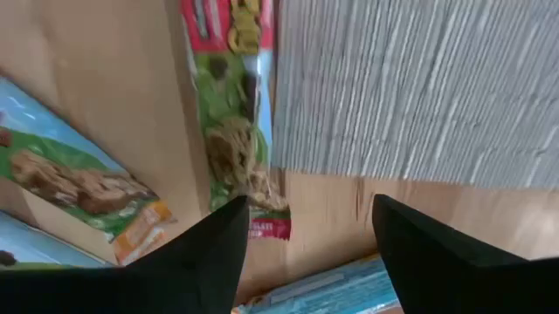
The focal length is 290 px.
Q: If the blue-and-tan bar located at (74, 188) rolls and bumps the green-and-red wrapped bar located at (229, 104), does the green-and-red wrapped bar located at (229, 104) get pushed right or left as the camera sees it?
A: right
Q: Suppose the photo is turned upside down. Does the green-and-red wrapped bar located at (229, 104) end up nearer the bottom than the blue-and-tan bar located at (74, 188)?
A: yes
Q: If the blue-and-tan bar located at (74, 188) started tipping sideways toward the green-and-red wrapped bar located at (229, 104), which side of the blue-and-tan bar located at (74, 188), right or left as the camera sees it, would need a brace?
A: right
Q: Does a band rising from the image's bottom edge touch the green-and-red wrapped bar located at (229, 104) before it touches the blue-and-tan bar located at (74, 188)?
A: no
